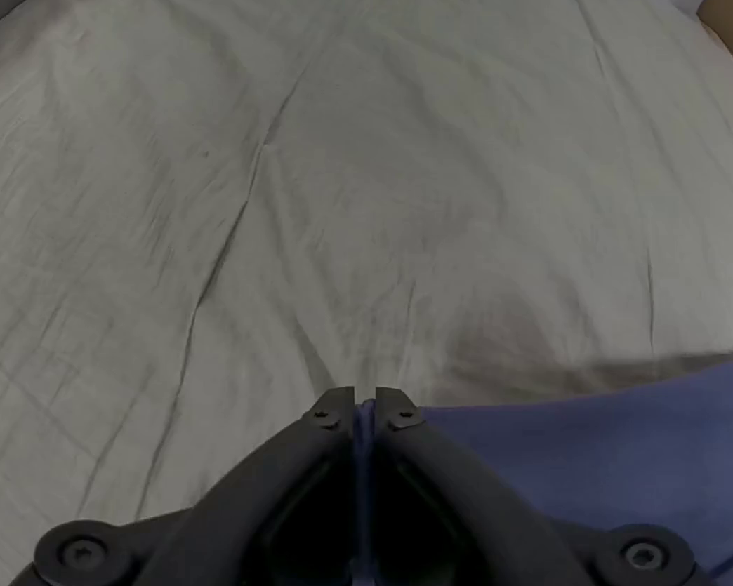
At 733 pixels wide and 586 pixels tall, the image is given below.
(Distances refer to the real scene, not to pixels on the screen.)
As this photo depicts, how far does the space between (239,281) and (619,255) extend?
0.232 m

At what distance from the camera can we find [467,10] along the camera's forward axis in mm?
358

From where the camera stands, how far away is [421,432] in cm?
9.0

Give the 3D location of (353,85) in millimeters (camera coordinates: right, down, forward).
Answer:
(-10, -156, 272)

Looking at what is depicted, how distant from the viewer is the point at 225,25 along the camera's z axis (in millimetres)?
302

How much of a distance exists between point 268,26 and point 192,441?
343mm

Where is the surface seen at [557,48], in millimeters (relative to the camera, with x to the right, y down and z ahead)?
(212, -257, 343)

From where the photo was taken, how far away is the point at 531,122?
274mm

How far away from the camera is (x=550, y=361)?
0.633 feet

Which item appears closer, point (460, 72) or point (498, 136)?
point (498, 136)

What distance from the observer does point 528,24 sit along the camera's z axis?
1.183ft

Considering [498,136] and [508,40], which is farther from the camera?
[508,40]

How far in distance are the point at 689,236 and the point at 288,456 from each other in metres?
0.319

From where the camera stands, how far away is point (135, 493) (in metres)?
0.146

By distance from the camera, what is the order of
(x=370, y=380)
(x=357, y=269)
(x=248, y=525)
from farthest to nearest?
(x=357, y=269) → (x=370, y=380) → (x=248, y=525)

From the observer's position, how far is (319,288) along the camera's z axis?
0.199 m

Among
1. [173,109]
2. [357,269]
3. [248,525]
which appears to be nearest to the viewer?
[248,525]

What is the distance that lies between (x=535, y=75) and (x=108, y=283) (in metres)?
0.376

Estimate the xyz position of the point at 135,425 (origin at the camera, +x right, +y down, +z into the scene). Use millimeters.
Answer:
(-104, 65, 159)

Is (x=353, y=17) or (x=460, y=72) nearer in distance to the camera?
(x=460, y=72)

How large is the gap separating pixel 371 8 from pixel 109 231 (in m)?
0.331

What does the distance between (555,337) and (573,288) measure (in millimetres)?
35

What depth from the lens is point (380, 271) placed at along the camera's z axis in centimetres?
20.6
